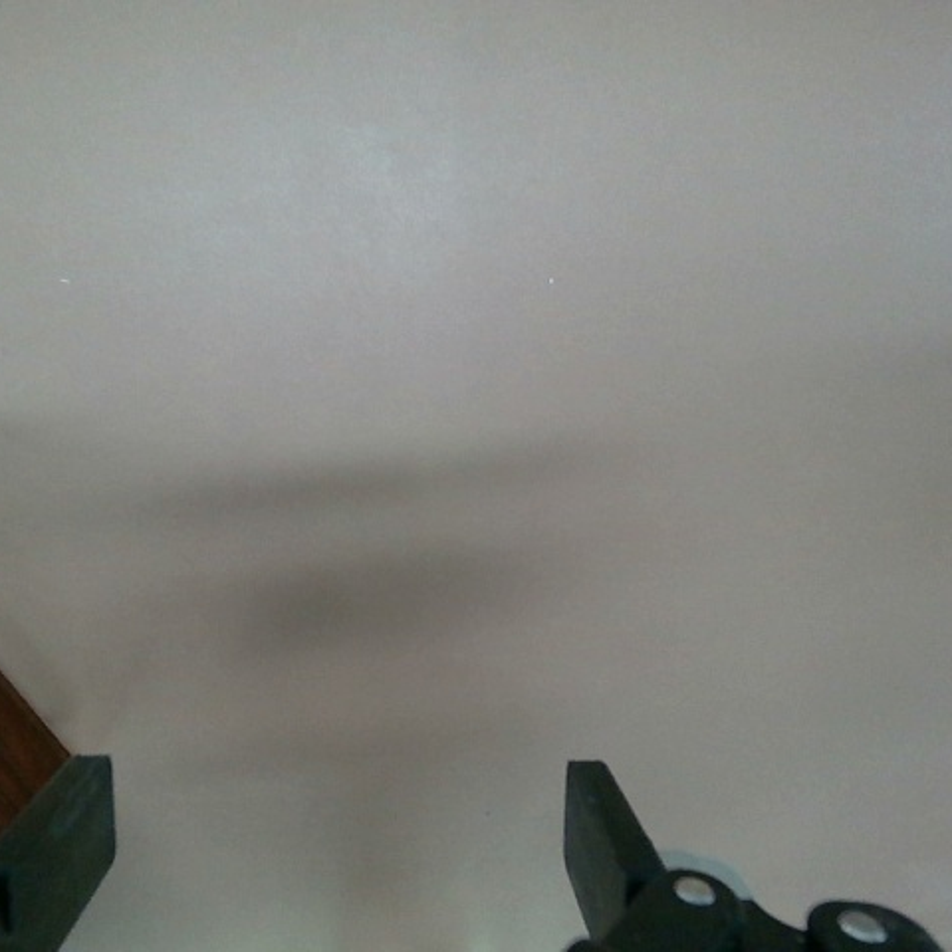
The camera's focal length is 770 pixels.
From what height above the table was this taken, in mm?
The camera is at 549 millimeters.

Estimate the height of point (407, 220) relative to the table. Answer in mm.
It's 0 millimeters up.

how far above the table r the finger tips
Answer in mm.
I'd estimate 403 millimeters.

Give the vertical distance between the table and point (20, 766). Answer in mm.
It's 58 millimeters up.

